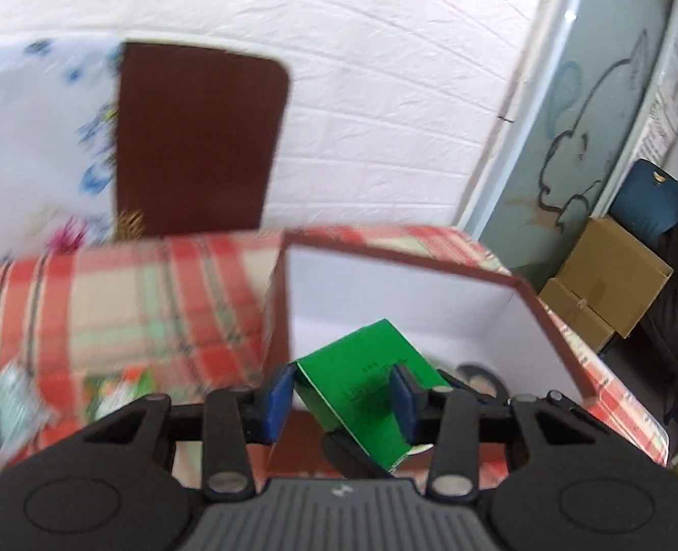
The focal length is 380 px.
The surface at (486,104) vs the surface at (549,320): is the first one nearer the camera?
No.
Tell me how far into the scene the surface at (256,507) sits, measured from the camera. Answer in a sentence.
It's roughly 54 millimetres from the lens.
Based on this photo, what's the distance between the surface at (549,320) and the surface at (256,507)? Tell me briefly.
Somewhere around 380 millimetres.
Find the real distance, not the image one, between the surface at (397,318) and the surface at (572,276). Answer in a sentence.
That's roughly 1112 millimetres.
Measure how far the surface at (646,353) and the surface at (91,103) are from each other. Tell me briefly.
roughly 2246 millimetres
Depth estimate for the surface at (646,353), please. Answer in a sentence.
Its depth is about 1454 millimetres.
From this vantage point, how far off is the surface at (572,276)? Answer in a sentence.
I'd estimate 1196 millimetres.
